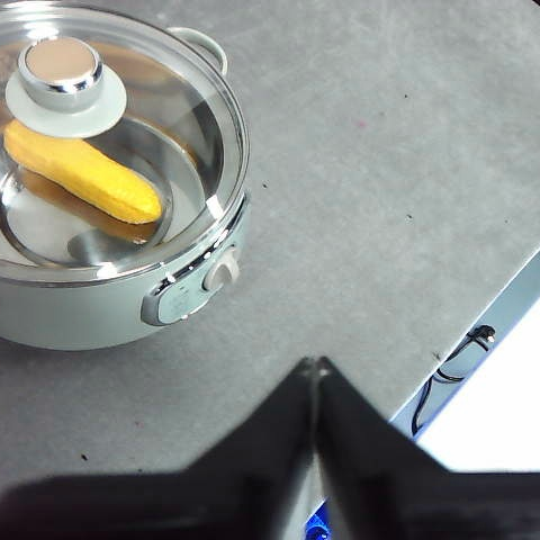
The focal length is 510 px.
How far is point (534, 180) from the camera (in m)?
0.651
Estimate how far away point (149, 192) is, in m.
0.413
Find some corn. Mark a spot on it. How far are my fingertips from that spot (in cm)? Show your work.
Where the fingertips would meet: at (313, 373), depth ≈ 13.3 cm
Corn: at (83, 172), depth ≈ 39.5 cm
Ahead = object depth - fingertip depth = 39.5 - 13.3 = 26.2 cm
Right of the fingertips ≈ -17.7 cm
Down from the fingertips ≈ -10.2 cm
Straight-line distance = sqrt(ahead^2 + right^2 + down^2) = sqrt(26.2^2 + (-17.7)^2 + (-10.2)^2) = 33.2 cm
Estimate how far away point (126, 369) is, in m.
0.423
